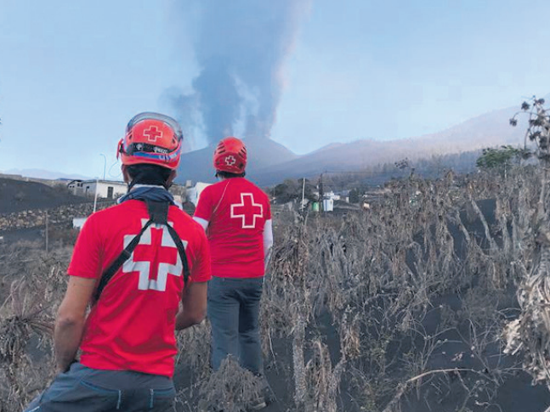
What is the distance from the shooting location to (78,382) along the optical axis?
209cm

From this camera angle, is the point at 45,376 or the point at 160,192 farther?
the point at 45,376

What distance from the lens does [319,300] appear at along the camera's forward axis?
6.14 meters

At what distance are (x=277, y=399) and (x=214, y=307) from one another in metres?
0.92

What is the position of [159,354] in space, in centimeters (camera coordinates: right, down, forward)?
(-44, 57, 221)

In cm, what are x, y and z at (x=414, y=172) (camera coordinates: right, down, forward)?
(223, -54, 955)

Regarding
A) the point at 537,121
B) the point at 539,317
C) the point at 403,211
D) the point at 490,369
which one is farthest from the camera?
the point at 403,211

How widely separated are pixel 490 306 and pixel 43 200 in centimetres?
3672

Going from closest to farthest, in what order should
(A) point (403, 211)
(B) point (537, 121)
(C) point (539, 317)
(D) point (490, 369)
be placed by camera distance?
(C) point (539, 317) < (B) point (537, 121) < (D) point (490, 369) < (A) point (403, 211)

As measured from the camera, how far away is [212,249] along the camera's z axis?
3.97 metres

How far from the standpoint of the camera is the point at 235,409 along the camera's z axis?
356 centimetres

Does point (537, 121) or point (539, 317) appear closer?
point (539, 317)

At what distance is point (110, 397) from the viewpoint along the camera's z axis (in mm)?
2082

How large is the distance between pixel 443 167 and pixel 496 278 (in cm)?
535

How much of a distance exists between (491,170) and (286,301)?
11455 mm

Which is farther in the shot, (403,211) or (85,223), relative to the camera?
(403,211)

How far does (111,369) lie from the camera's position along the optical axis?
2116 mm

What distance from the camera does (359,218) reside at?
994cm

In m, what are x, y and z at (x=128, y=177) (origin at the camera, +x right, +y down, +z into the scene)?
(-0.59, -0.11, 2.34)

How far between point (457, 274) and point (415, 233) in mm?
2788

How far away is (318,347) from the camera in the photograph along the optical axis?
313 centimetres

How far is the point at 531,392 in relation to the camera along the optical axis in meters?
3.93

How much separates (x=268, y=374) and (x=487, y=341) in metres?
1.78
